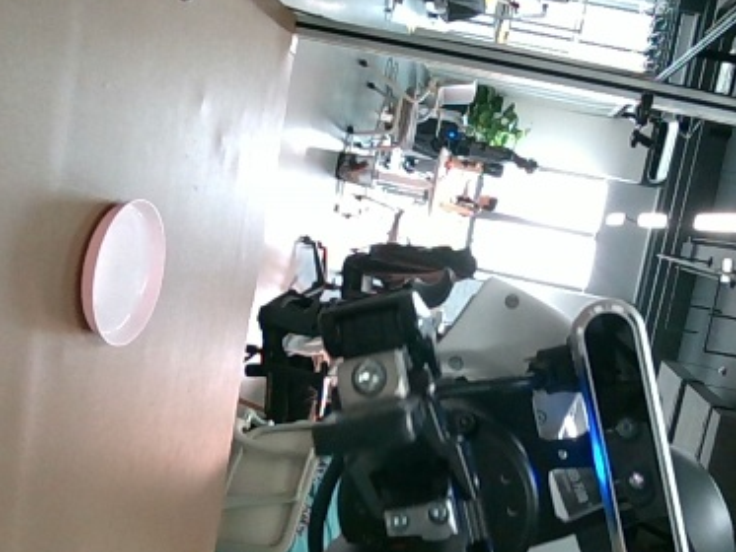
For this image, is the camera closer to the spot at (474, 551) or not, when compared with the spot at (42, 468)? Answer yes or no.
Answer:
yes
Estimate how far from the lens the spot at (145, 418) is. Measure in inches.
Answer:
47.1 inches
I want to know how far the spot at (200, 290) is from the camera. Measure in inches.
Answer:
52.9 inches
